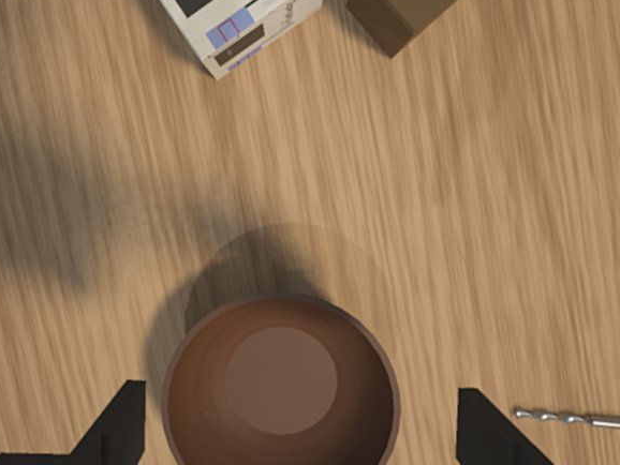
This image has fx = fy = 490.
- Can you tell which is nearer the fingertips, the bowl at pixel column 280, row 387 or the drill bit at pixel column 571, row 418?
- The bowl.
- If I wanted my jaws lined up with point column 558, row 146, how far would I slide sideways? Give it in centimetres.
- Right 12.6 centimetres.
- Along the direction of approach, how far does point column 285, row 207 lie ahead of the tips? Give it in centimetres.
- ~8.9 centimetres.
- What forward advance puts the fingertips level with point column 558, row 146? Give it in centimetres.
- ~8.4 centimetres.
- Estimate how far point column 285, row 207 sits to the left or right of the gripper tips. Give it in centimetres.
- Left 0.3 centimetres.
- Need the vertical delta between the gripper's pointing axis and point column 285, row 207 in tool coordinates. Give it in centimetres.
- Up 6.2 centimetres.
